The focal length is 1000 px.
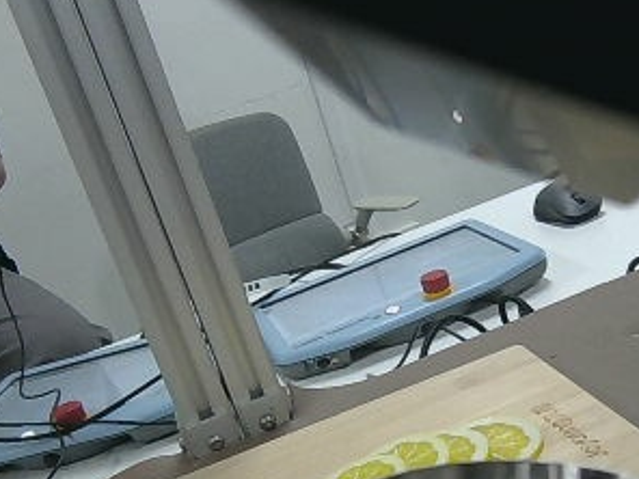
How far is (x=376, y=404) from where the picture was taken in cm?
56.2

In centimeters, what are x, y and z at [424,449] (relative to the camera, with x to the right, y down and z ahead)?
(4.9, 10.0, 46.8)

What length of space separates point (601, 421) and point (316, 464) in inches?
5.86

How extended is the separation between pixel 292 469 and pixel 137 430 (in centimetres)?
44.2

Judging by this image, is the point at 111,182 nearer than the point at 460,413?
No

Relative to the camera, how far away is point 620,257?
101.3cm

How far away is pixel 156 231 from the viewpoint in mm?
569

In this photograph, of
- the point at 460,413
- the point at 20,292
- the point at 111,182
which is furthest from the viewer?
the point at 20,292

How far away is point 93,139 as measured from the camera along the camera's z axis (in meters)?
0.554

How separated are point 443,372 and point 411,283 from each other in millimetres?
434

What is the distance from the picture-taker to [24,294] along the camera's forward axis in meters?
1.427

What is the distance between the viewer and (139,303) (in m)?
0.576

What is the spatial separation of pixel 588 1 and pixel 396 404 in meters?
0.477

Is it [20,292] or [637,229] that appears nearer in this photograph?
[637,229]

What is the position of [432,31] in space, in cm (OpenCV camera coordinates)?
(1.0, -1.9, 9.4)

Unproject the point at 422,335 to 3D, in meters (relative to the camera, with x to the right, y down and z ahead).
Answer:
(0.099, 0.093, 0.970)

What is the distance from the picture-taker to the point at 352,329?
97.7cm

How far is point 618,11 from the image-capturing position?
91mm

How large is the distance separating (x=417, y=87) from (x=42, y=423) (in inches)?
35.54

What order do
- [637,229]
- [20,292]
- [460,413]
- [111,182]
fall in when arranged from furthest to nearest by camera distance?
[20,292] → [637,229] → [111,182] → [460,413]

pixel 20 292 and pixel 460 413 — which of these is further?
pixel 20 292

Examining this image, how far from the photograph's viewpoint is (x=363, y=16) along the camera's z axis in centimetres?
9.3
